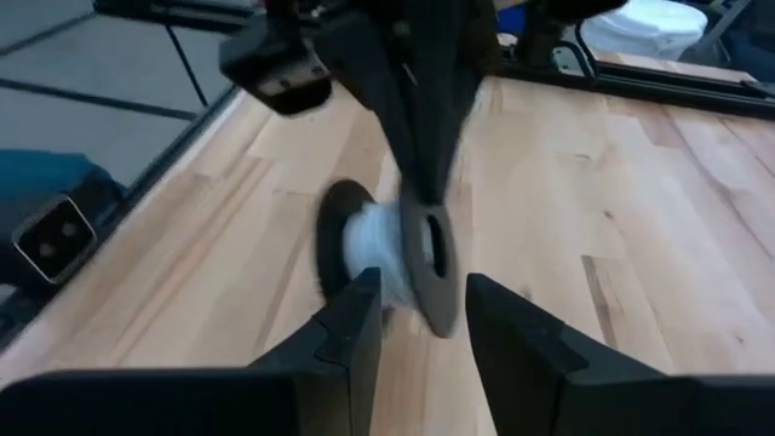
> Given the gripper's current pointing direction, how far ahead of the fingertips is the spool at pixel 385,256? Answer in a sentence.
The fingertips would draw level with the spool at pixel 385,256 after a forward move of 0.030 m.
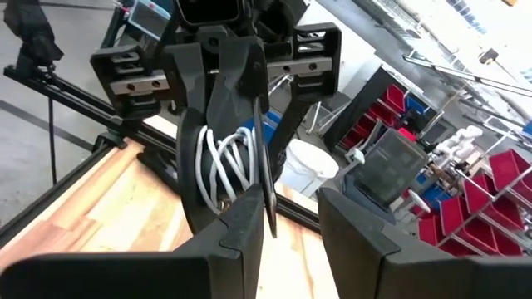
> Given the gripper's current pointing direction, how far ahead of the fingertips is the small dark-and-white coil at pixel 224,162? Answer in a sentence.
The fingertips would draw level with the small dark-and-white coil at pixel 224,162 after a forward move of 0.025 m.
